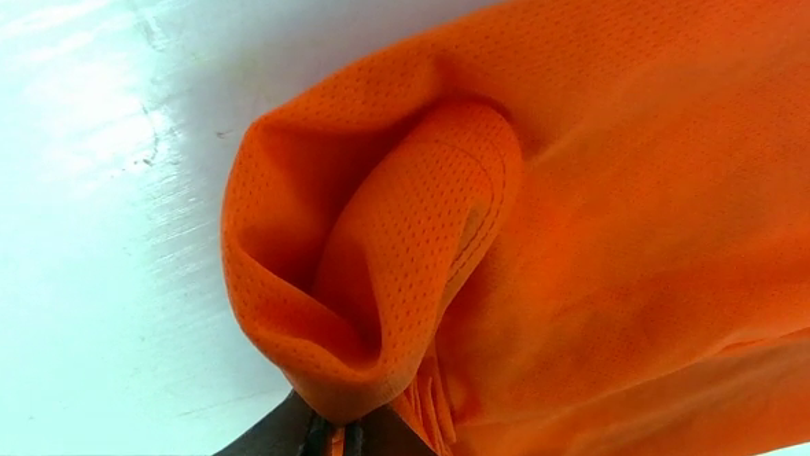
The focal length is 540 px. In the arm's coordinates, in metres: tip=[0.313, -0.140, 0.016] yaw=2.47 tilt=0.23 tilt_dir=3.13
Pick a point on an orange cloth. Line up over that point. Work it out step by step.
Orange cloth: at (525, 230)
Spot straight below the gripper: (343, 349)
Error right in the picture ≈ 0.045 m
Error up in the picture ≈ 0.040 m
Picture right, in the arm's axes = (cos(yaw), sin(yaw)) = (cos(2.47), sin(2.47)) = (-0.783, 0.622)
Picture up, in the arm's axes = (-sin(yaw), cos(yaw)) = (-0.622, -0.783)
Move = error right × picture right + error up × picture up = 0.045 × (-0.783, 0.622) + 0.040 × (-0.622, -0.783) = (-0.060, -0.003) m
Goal = tip + move = (0.313, -0.140) + (-0.060, -0.003) = (0.253, -0.143) m
Distance to move = √((-0.060)² + (-0.003)²) = 0.060 m
Lined up before moving (within 0.02 m)? 0.060 ≥ 0.02, so no
